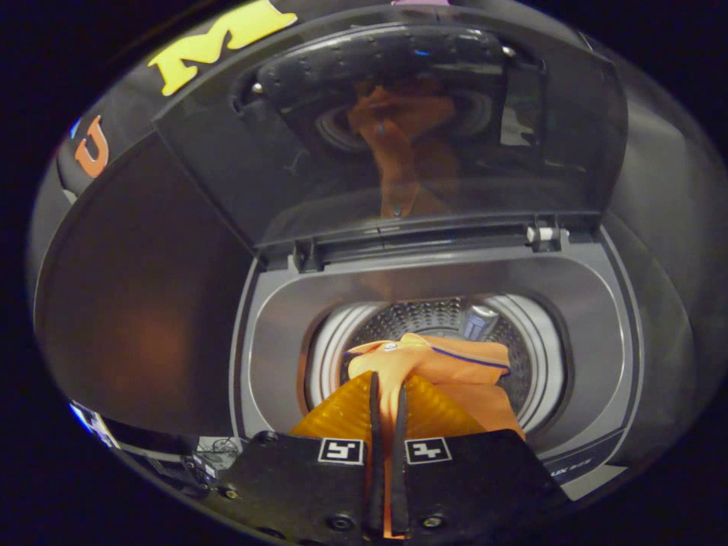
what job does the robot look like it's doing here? it seems to be putting laundry into or taking it out of a top-loading washing machine.
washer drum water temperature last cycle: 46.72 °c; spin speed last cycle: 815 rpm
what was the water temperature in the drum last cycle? it was 46.72 °c.
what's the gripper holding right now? an orange piece of fabric
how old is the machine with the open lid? i can't tell its age from a photo.
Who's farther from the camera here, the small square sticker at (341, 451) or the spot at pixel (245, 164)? The spot at pixel (245, 164) lies farther out.
